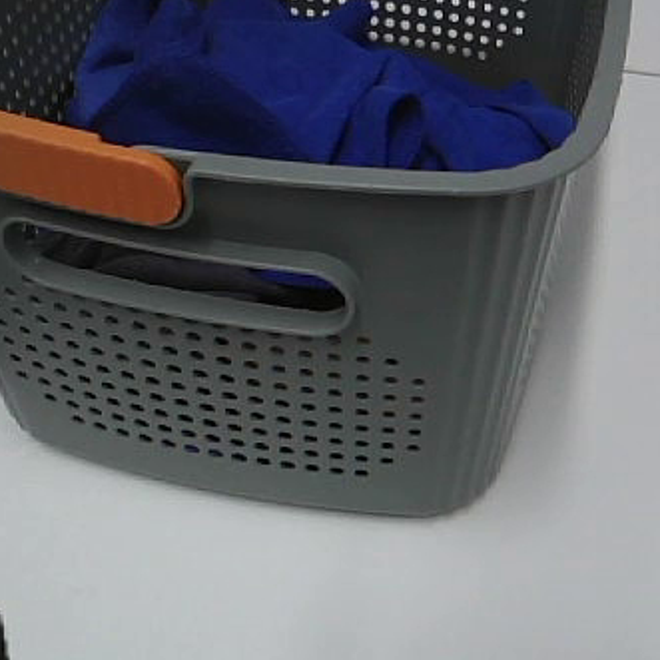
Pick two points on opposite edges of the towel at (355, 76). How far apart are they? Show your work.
Real size ≈ 25.1 cm
Endpoints: (86, 50), (540, 95)
Size in pixels = √((540 − 86)² + (95 − 50)²) = 456 px
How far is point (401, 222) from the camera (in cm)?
29.2
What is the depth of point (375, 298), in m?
0.320
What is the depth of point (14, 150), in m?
0.289
